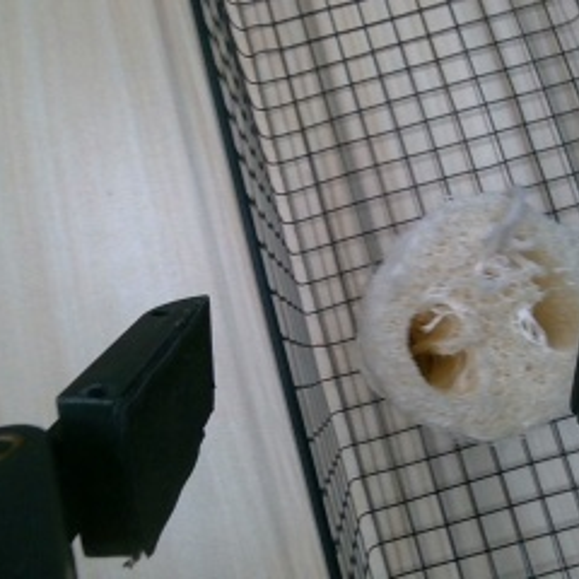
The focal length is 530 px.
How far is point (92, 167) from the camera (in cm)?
23.0
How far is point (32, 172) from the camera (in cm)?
23.1
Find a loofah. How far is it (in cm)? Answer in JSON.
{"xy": [490, 276], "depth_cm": 12.9}
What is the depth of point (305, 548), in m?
0.202
